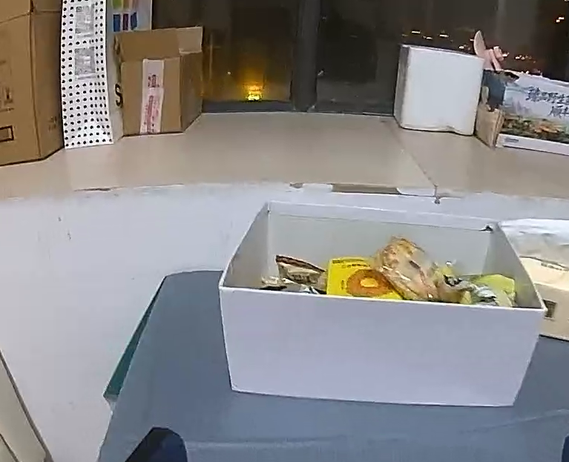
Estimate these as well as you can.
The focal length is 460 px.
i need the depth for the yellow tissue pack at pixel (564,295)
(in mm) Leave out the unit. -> 455
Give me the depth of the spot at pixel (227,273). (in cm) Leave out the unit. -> 40.7
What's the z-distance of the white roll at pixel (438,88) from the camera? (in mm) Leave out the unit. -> 883
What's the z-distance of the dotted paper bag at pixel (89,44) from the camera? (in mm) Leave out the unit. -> 758
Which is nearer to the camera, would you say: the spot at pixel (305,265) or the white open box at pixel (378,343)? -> white open box at pixel (378,343)
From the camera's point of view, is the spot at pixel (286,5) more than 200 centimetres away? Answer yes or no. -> no
